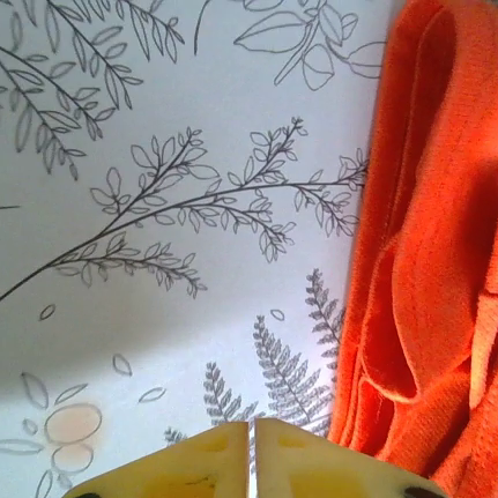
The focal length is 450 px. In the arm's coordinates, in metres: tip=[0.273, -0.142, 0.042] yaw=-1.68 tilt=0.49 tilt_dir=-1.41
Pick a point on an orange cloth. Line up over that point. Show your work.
Orange cloth: at (480, 294)
Where the gripper would land: (200, 377)
Gap right in the picture ≈ 0.082 m
Gap up in the picture ≈ 0.014 m
Picture right, in the arm's axes = (cos(yaw), sin(yaw)) = (cos(-1.68), sin(-1.68)) = (-0.109, -0.994)
Picture up, in the arm's axes = (-sin(yaw), cos(yaw)) = (0.994, -0.109)
Move = gap right × picture right + gap up × picture up = 0.082 × (-0.109, -0.994) + 0.014 × (0.994, -0.109) = (0.005, -0.083) m
New position = tip + move = (0.273, -0.142) + (0.005, -0.083) = (0.278, -0.225) m
Distance to move = √(0.005² + (-0.083)²) = 0.083 m
Lined up already (within 0.02 m)? 0.083 ≥ 0.02, so no
